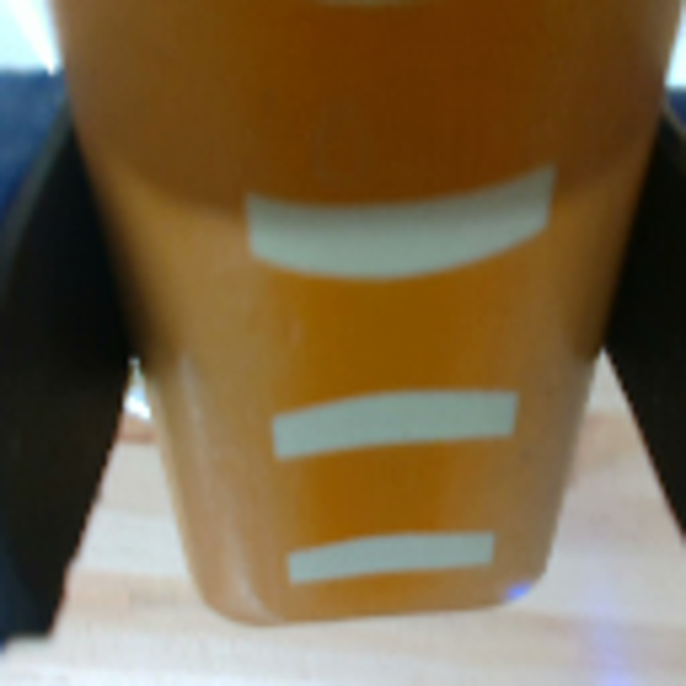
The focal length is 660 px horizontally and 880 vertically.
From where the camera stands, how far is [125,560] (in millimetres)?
323

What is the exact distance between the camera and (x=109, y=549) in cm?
32.0

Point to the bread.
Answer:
(372,297)
